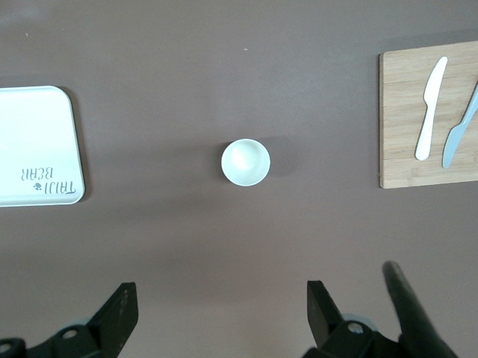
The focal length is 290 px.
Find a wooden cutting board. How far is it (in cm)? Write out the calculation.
Location: (405, 68)
Edge pixels: (428, 47), (428, 184)
Size in pixels = 184 - 47 = 137 px
Actual size ≈ 23.8 cm
Depth = focal length × actual size / size in pixels = 290 × 23.8 / 137 = 50.4 cm
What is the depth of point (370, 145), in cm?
52.6
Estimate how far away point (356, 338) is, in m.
0.097
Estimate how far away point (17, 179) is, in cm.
55.5
